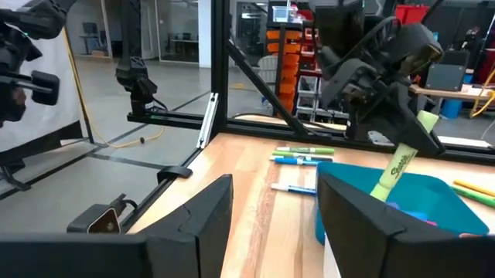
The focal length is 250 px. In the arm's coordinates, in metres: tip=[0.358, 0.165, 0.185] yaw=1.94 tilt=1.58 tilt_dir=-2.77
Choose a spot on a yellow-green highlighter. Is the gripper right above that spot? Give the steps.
Yellow-green highlighter: pixel (398, 163)
Where the gripper would land: below the image
Error right in the image ≈ 0.152 m
Error up in the image ≈ 0.150 m
Image right, in the arm's axes = (cos(yaw), sin(yaw)) = (cos(1.94), sin(1.94)) = (-0.361, 0.933)
Image up, in the arm's axes = (-sin(yaw), cos(yaw)) = (-0.933, -0.361)
Move = error right × image right + error up × image up = 0.152 × (-0.361, 0.933) + 0.150 × (-0.933, -0.361) = (-0.195, 0.088) m
New position = tip + move = (0.358, 0.165) + (-0.195, 0.088) = (0.163, 0.253) m
Distance to move = √((-0.195)² + 0.088²) = 0.214 m
Lined up (within 0.02 m)? 0.214 ≥ 0.02, so no
